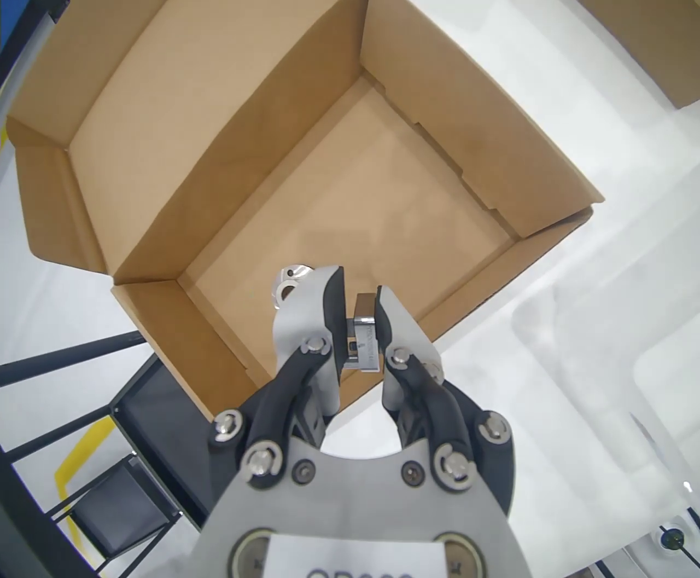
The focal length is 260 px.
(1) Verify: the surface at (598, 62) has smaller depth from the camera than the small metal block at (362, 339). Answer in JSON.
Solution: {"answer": false}
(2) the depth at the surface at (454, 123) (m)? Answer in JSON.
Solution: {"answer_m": 0.195}
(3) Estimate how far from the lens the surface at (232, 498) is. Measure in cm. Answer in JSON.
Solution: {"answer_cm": 5.7}
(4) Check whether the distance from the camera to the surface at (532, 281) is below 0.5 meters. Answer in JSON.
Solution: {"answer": true}
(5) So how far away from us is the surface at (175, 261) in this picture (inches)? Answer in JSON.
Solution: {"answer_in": 10.4}
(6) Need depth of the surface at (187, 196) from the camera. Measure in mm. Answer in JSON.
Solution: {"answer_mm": 214}
